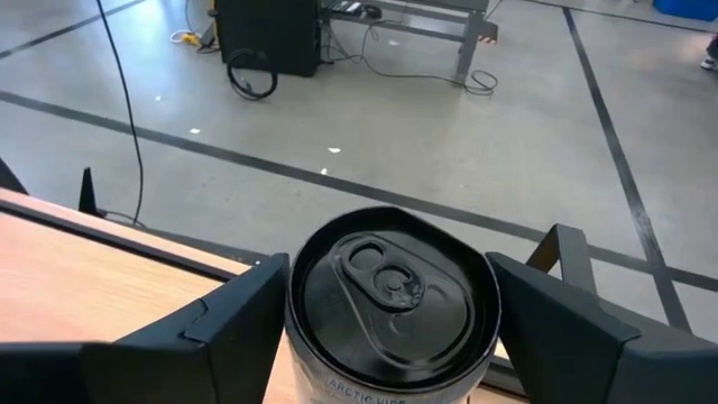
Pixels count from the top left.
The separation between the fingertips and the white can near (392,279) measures 1.4 cm.
